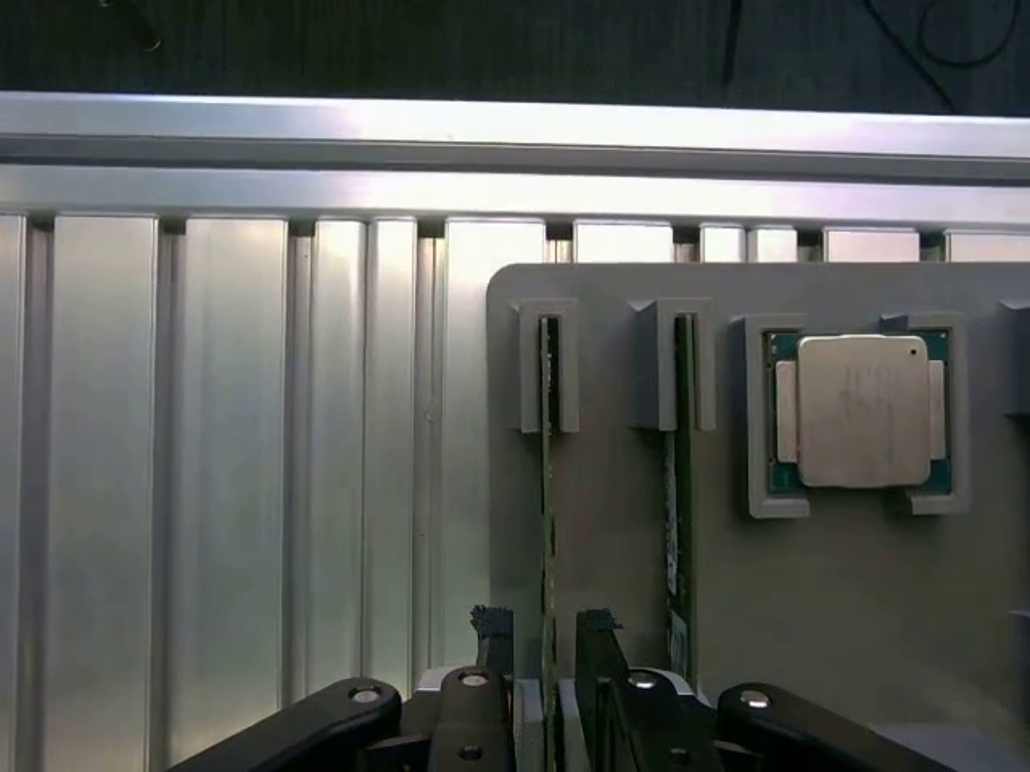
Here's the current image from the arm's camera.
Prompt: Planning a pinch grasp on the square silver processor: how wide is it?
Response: About 3.8cm.

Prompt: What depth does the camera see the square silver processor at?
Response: About 17.7cm.

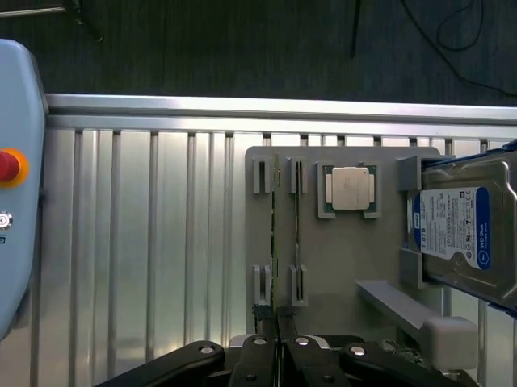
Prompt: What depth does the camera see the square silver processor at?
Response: About 32.0cm.

